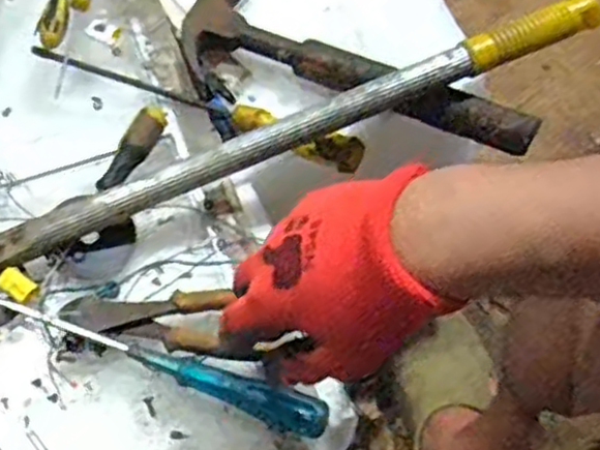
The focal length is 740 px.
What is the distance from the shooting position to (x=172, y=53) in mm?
653

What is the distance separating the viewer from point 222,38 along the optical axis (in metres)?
0.648

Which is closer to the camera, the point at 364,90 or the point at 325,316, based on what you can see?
the point at 325,316

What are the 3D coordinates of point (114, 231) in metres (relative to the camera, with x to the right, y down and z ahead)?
(-0.143, 0.005, 0.561)

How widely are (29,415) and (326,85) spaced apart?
35.0cm

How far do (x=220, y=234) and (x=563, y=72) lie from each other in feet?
2.068

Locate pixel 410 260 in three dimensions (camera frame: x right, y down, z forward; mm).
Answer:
(47, 15, 328)

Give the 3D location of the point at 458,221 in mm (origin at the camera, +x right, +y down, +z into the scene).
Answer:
(67, -1, 329)

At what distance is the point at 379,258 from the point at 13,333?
0.320 m

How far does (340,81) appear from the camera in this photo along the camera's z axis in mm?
616

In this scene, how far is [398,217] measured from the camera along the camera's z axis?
0.336 metres

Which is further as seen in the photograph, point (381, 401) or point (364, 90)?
point (381, 401)

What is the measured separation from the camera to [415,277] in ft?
1.079

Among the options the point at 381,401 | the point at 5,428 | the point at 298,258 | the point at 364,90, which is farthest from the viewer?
the point at 381,401

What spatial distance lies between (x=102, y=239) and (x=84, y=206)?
0.101 ft

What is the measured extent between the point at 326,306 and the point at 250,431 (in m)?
0.200

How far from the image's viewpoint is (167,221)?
1.895 feet

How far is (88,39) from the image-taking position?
25.43 inches

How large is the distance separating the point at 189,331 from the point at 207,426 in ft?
0.223

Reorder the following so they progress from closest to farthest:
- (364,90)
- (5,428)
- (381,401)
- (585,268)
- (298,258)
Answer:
(585,268)
(298,258)
(5,428)
(364,90)
(381,401)

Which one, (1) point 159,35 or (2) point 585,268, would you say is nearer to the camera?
(2) point 585,268

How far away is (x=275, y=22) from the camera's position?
2.269 feet

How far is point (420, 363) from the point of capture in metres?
0.776
